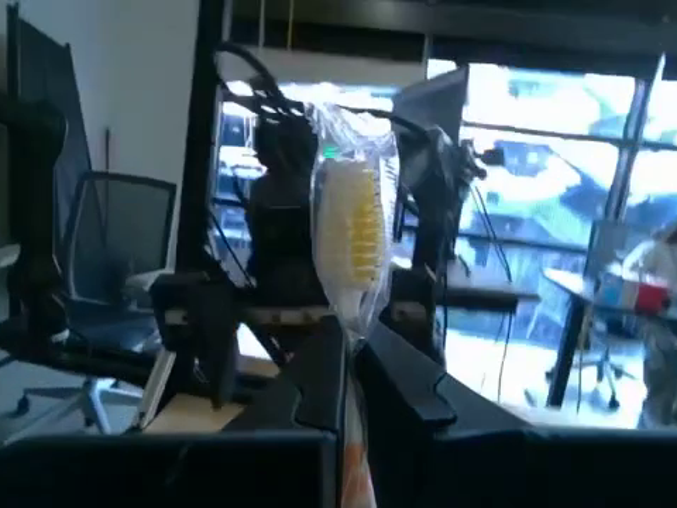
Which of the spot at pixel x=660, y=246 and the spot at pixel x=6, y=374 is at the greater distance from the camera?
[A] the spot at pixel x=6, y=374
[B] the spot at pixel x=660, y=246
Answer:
B
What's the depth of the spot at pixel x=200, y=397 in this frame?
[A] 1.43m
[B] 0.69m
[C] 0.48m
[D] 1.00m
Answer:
B
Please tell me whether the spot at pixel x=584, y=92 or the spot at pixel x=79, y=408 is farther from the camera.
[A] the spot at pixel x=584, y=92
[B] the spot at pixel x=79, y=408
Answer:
A
